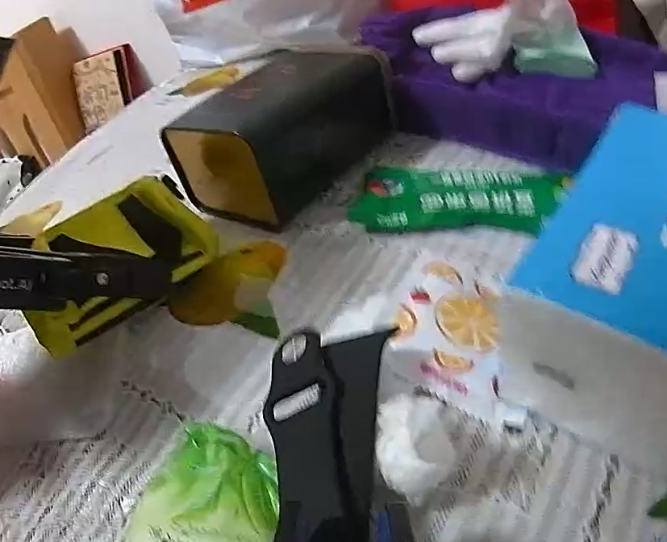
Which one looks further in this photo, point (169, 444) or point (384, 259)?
point (384, 259)

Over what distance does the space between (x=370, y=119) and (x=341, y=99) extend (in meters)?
0.031

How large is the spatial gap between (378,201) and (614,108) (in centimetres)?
20.3

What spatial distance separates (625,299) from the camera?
0.388ft

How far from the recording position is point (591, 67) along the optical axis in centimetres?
34.7

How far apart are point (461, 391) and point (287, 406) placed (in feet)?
0.212

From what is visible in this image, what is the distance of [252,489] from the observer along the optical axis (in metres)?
0.130

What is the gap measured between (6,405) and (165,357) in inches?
4.00

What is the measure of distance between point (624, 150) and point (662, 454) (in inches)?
4.70

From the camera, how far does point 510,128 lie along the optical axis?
0.269 meters

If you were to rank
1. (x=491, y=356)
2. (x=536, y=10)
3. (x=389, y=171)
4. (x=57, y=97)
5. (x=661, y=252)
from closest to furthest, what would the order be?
(x=661, y=252)
(x=491, y=356)
(x=389, y=171)
(x=536, y=10)
(x=57, y=97)

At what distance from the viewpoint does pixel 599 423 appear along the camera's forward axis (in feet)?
0.447

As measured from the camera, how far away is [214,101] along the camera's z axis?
0.270 m

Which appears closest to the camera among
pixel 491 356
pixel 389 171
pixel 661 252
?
pixel 661 252

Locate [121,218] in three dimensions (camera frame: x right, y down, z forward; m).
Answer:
(-0.113, -0.032, 0.251)

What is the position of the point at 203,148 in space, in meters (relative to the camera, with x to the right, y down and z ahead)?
(-0.068, -0.068, 0.255)

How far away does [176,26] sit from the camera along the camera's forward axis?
52.5cm

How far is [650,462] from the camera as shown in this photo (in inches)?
5.02

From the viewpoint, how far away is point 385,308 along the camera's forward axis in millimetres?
210

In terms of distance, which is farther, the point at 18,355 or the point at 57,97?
the point at 57,97

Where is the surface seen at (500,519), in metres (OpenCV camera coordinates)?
(0.052, 0.074, 0.132)

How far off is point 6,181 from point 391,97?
1.177 meters

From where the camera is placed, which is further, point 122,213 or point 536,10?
point 536,10
